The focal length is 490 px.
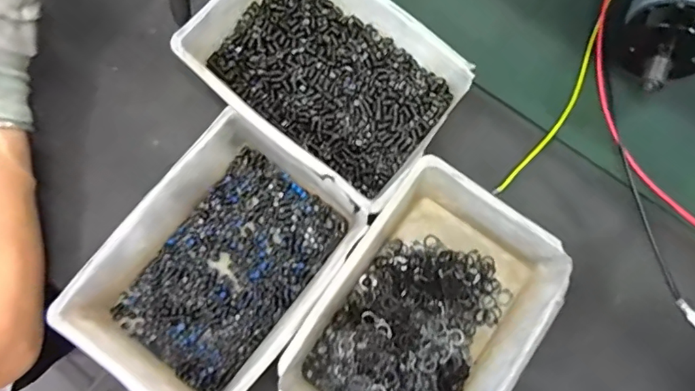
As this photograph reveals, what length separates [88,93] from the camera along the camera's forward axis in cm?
44.4

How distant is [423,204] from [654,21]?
243 mm

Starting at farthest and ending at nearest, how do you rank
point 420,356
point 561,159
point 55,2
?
point 55,2 > point 561,159 > point 420,356

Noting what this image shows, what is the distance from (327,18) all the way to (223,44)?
0.091 m

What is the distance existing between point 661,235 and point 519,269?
0.127m

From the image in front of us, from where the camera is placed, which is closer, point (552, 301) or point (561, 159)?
point (552, 301)

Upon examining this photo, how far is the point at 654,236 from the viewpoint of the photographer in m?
0.405

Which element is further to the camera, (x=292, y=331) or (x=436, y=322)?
(x=436, y=322)

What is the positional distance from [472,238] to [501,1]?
0.251 m

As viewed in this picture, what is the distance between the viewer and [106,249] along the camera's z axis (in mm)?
351

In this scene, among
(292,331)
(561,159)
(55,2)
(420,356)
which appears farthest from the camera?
(55,2)

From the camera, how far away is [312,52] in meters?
0.424

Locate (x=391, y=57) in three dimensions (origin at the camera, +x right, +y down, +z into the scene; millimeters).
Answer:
(37, -114, 414)

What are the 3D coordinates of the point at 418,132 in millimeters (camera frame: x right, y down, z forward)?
(58, -50, 398)

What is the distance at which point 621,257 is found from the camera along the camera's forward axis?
398 millimetres

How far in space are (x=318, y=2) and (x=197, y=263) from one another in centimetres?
24.5

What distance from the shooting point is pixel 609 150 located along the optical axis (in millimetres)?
421

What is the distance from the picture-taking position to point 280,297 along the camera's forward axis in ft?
1.254

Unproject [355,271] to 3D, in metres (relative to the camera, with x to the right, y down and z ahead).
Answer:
(0.006, 0.056, 0.351)

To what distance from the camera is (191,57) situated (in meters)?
0.384

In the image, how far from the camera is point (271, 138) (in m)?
0.381

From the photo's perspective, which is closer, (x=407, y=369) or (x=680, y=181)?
(x=407, y=369)
